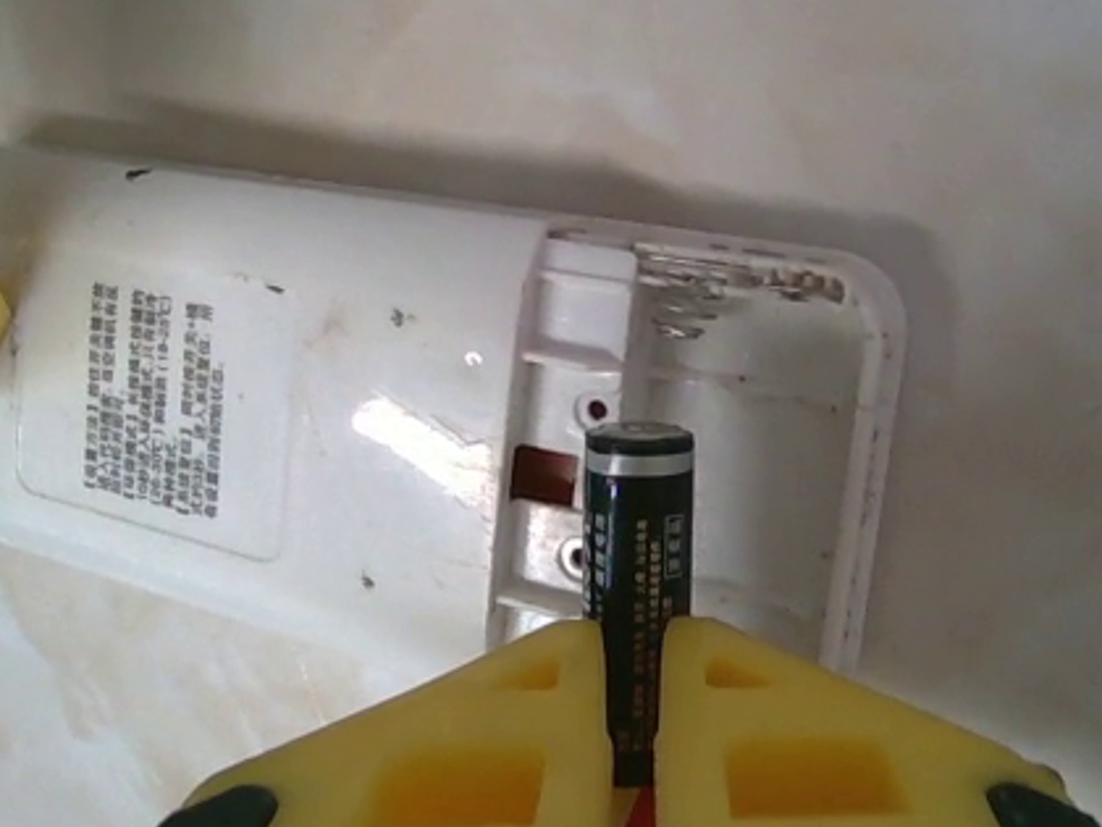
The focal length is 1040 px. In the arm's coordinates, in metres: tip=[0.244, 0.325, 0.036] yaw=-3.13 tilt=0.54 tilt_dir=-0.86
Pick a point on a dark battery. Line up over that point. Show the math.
Dark battery: pixel (638, 529)
Spot straight below the gripper: (707, 588)
Error right in the picture ≈ 0.002 m
Error up in the picture ≈ 0.014 m
Picture right, in the arm's axes = (cos(yaw), sin(yaw)) = (cos(-3.13), sin(-3.13)) = (-1.000, -0.012)
Picture up, in the arm's axes = (-sin(yaw), cos(yaw)) = (0.012, -1.000)
Move = error right × picture right + error up × picture up = 0.002 × (-1.000, -0.012) + 0.014 × (0.012, -1.000) = (-0.002, -0.014) m
Target = tip + move = (0.244, 0.325) + (-0.002, -0.014) = (0.242, 0.311) m
Distance to move = √((-0.002)² + (-0.014)²) = 0.014 m
Lined up before moving (within 0.02 m)? 0.014 < 0.02, so yes
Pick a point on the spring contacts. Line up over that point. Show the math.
Spring contacts: pixel (714, 276)
Spot straight below the gripper: (707, 588)
Error right in the picture ≈ 0.002 m
Error up in the picture ≈ 0.035 m
Picture right, in the arm's axes = (cos(yaw), sin(yaw)) = (cos(-3.13), sin(-3.13)) = (-1.000, -0.012)
Picture up, in the arm's axes = (-sin(yaw), cos(yaw)) = (0.012, -1.000)
Move = error right × picture right + error up × picture up = 0.002 × (-1.000, -0.012) + 0.035 × (0.012, -1.000) = (-0.002, -0.035) m
Target = tip + move = (0.244, 0.325) + (-0.002, -0.035) = (0.242, 0.290) m
Distance to move = √((-0.002)² + (-0.035)²) = 0.035 m
Lined up before moving (within 0.02 m)? 0.035 ≥ 0.02, so no
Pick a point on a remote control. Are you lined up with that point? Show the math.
Remote control: pixel (279, 405)
Spot straight below the gripper: (707, 588)
Error right in the picture ≈ -0.044 m
Error up in the picture ≈ 0.022 m
Picture right, in the arm's axes = (cos(yaw), sin(yaw)) = (cos(-3.13), sin(-3.13)) = (-1.000, -0.012)
Picture up, in the arm's axes = (-sin(yaw), cos(yaw)) = (0.012, -1.000)
Move = error right × picture right + error up × picture up = -0.044 × (-1.000, -0.012) + 0.022 × (0.012, -1.000) = (0.044, -0.021) m
Target = tip + move = (0.244, 0.325) + (0.044, -0.021) = (0.288, 0.304) m
Distance to move = √(0.044² + (-0.021)²) = 0.049 m
Lined up (within 0.02 m)? 0.049 ≥ 0.02, so no
